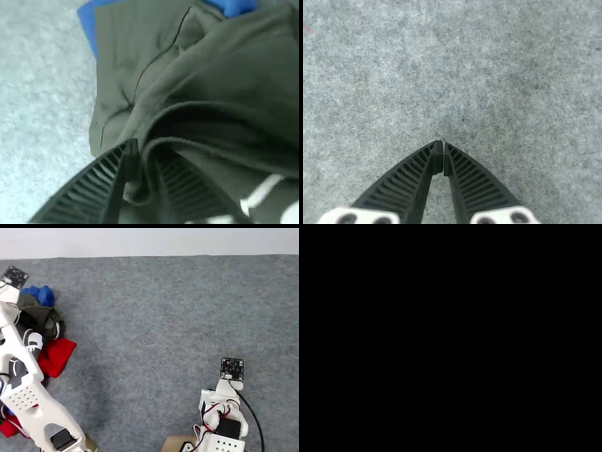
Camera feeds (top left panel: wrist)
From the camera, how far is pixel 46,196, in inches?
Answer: 11.0 in
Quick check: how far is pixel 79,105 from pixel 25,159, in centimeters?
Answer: 10.0 cm
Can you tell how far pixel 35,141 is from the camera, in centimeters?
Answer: 28.3 cm
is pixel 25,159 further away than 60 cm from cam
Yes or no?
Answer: no
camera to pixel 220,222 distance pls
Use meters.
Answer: 0.076 m
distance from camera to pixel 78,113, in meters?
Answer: 0.252 m
